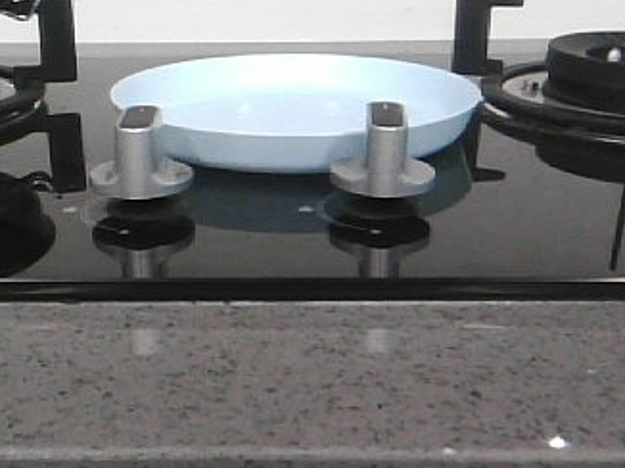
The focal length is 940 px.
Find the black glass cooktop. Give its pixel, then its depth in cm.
(509, 215), 83.5 cm
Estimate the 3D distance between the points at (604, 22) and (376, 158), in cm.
52.6
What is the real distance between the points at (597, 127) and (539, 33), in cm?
35.3
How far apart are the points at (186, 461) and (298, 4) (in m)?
0.611
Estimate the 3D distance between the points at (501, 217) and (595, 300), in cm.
54.0
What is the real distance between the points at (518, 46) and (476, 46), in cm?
25.7
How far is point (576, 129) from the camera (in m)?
0.467
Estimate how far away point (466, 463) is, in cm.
23.4
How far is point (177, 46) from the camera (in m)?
0.790
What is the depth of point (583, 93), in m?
0.494
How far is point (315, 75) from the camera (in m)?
0.554
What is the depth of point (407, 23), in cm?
77.7
